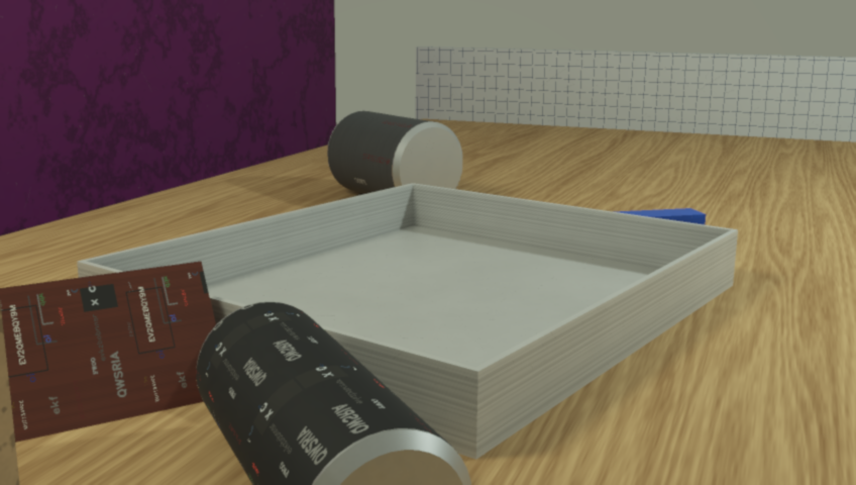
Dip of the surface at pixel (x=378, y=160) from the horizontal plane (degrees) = 81
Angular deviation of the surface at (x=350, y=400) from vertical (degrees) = 85
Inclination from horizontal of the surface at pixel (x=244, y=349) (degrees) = 37
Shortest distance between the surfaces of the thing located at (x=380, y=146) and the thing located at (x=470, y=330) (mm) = 48
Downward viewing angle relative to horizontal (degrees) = 14
